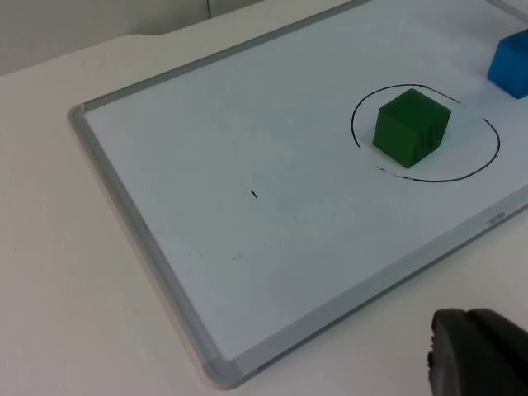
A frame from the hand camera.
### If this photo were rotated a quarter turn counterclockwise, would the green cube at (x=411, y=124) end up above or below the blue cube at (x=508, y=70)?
Below.

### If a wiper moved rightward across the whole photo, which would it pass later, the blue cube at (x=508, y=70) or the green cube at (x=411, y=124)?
The blue cube.

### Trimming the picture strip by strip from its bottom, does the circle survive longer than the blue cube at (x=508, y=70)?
No.

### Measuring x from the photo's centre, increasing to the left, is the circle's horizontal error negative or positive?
Negative.

